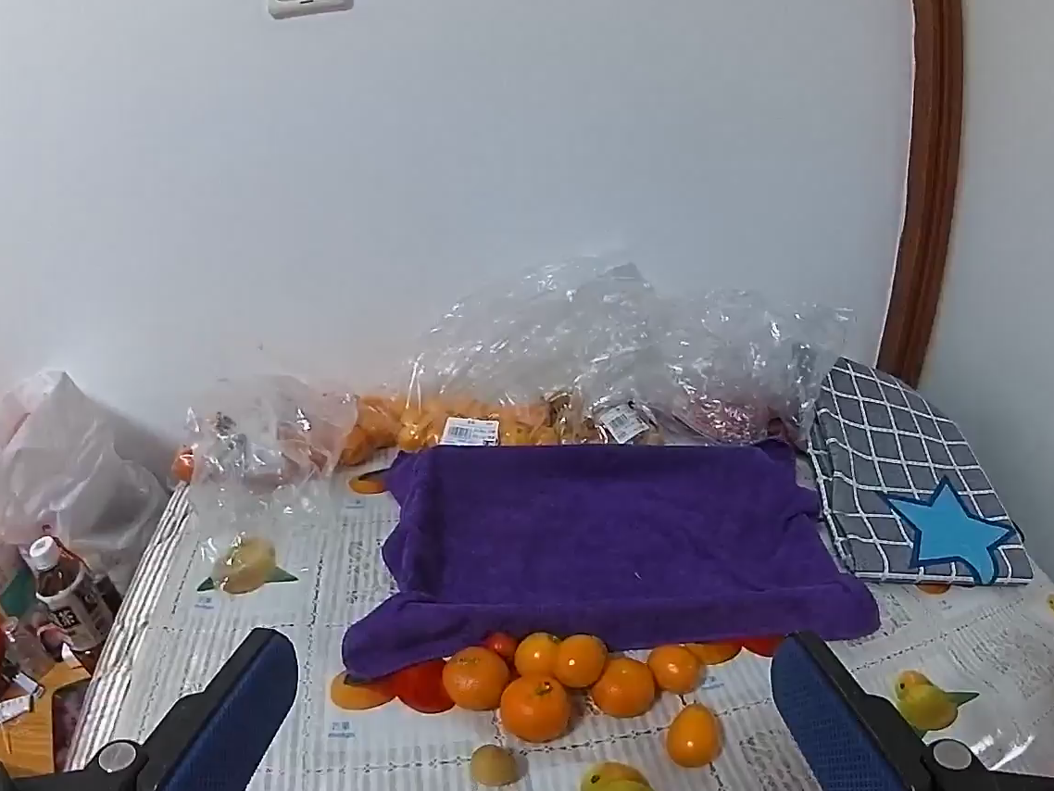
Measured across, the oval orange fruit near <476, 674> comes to 0.04 m.
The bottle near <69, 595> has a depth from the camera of 0.38 m.
